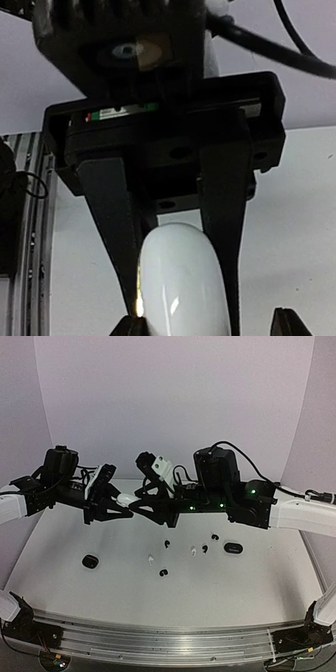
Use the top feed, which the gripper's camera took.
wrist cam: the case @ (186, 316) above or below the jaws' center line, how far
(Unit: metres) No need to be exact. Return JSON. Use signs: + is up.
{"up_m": 0.01}
